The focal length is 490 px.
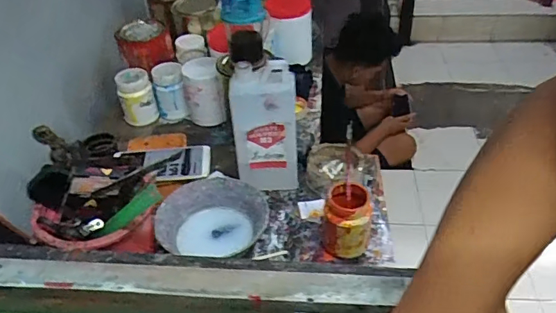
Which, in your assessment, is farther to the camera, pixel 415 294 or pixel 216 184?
pixel 216 184

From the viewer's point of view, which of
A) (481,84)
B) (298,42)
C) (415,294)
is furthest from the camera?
(481,84)

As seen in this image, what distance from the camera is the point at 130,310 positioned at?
44.6cm

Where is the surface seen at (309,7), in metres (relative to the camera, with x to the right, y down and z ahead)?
(0.066, -0.311, 1.017)

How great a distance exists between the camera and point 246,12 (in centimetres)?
79.6

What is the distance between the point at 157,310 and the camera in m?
0.445

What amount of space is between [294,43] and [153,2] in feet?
1.197

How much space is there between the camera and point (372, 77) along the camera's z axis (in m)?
1.974

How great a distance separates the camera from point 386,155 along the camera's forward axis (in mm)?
2014

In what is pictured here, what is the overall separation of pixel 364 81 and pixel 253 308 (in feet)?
5.419

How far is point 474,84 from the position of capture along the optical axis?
249.2 cm

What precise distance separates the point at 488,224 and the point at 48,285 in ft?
1.218

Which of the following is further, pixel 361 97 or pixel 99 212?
pixel 361 97

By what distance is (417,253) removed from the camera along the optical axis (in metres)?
1.717

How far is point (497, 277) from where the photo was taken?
0.298 meters

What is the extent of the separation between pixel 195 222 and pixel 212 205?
3.6 centimetres

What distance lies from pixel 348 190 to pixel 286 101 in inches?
6.20

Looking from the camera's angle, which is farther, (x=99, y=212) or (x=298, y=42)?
(x=298, y=42)

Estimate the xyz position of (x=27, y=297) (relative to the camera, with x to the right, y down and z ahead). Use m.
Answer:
(-0.230, 0.129, 0.448)

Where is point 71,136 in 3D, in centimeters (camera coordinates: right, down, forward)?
(-39.7, -3.9, 93.8)

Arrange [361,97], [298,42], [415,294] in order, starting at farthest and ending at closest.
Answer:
[361,97] > [298,42] > [415,294]

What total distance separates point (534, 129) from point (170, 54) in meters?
0.809

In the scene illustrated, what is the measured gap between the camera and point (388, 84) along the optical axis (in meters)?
2.067
